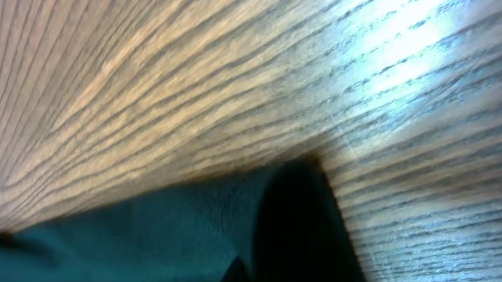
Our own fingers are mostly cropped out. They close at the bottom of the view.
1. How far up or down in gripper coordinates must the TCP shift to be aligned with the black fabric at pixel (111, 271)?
Down by 9.0 centimeters.
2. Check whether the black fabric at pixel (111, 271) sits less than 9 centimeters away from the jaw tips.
No.
